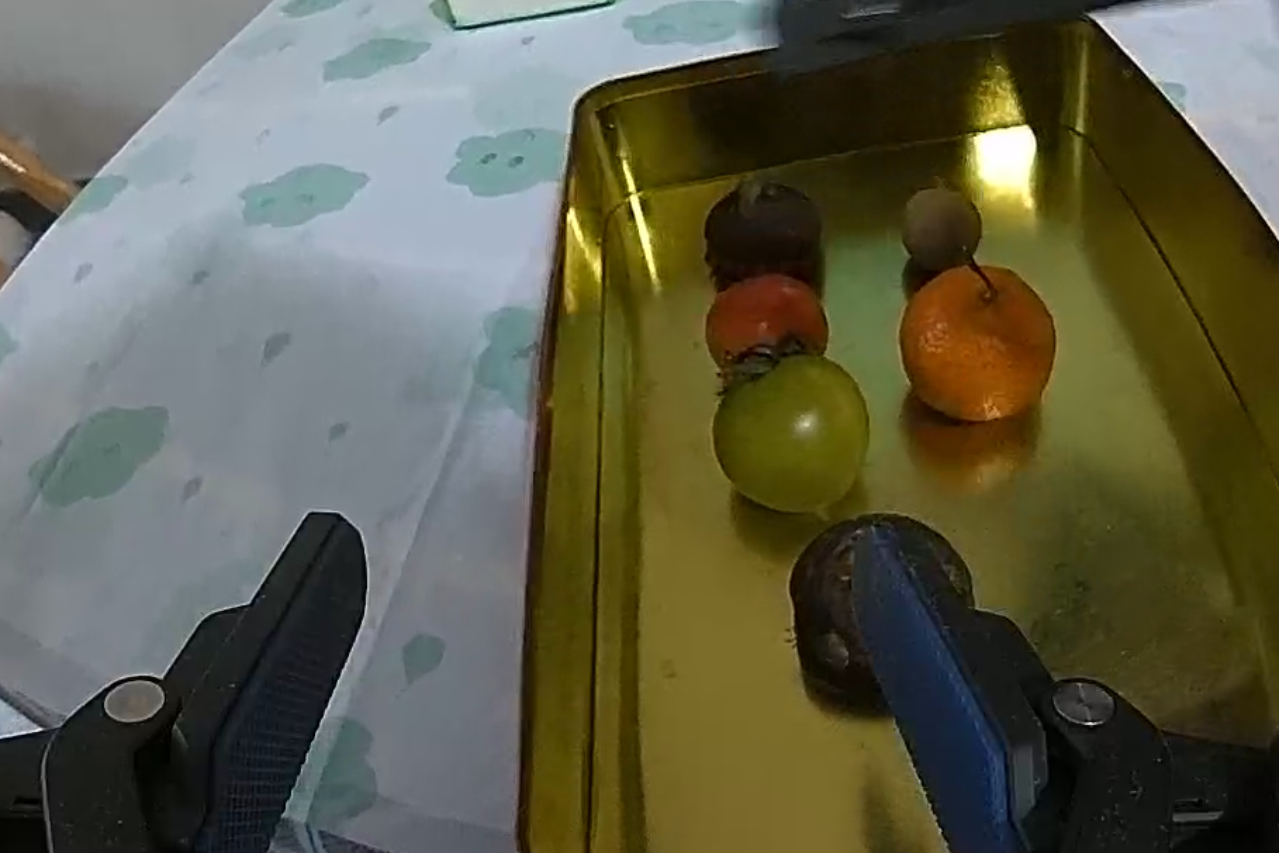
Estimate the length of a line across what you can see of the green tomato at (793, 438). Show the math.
True size ≈ 3.6 cm
Edge pixels: (725, 473), (865, 403)
Apparent size = √((865 − 725)² + (473 − 403)²) = 157 px
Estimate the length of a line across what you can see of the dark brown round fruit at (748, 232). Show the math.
True size ≈ 3.5 cm
Edge pixels: (704, 232), (820, 234)
Apparent size = √((820 − 704)² + (234 − 232)²) = 116 px
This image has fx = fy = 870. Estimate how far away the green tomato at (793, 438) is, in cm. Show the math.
Distance = focal length × true size / apparent size = 870 × 3.6 / 157 = 19.9 cm
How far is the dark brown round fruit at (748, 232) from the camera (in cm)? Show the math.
Distance = focal length × true size / apparent size = 870 × 3.5 / 116 = 26.2 cm
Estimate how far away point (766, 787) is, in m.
0.157
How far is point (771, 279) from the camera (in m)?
0.225
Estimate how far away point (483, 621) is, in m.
0.204
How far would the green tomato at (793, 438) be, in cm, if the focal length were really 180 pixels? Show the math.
Distance = focal length × true size / apparent size = 180 × 3.6 / 157 = 4.1 cm
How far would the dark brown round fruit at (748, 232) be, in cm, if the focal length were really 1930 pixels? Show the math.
Distance = focal length × true size / apparent size = 1930 × 3.5 / 116 = 58.2 cm
